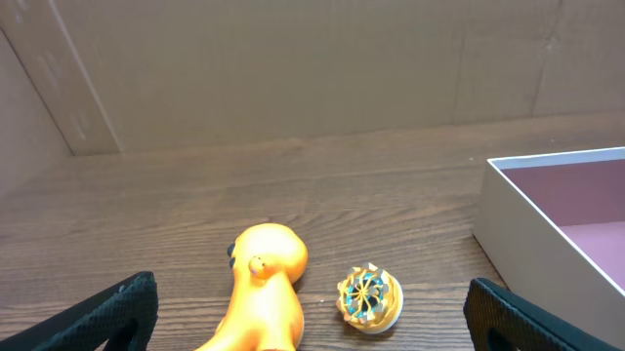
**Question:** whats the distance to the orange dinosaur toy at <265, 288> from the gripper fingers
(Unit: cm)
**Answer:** 14.1 cm

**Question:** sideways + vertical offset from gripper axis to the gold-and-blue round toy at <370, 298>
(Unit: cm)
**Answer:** 4.5 cm to the right; 12.3 cm down

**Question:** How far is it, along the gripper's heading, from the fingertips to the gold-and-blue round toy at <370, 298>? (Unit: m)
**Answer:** 0.109 m

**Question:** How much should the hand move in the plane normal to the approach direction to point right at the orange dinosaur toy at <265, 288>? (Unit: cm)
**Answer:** 3.4 cm to the left; 9.8 cm down

